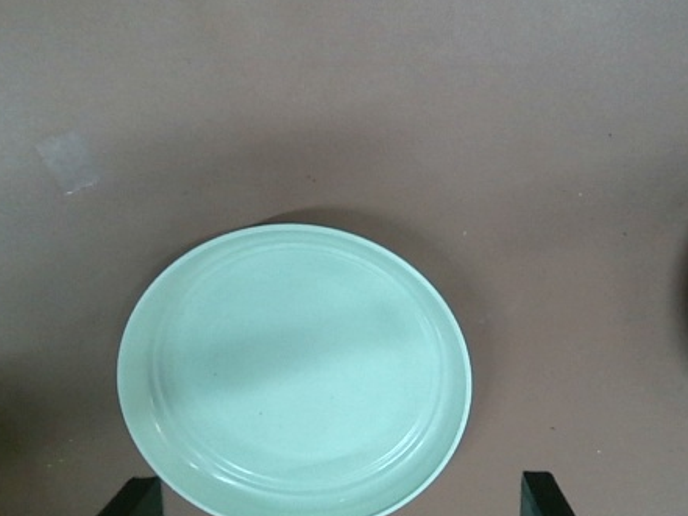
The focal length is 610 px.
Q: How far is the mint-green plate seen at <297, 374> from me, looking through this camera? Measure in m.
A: 0.364
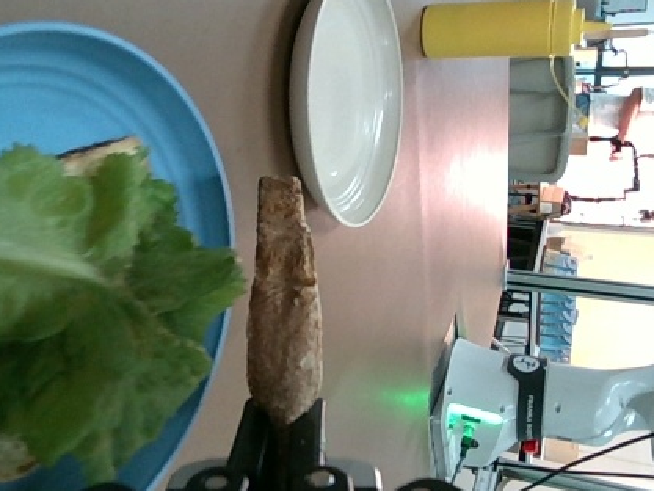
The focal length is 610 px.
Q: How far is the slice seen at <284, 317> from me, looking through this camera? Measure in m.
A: 0.150
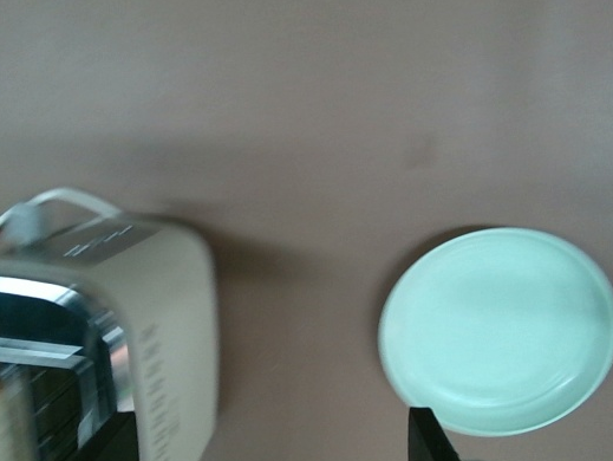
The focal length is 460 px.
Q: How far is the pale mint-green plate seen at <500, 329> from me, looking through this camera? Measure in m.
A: 0.415
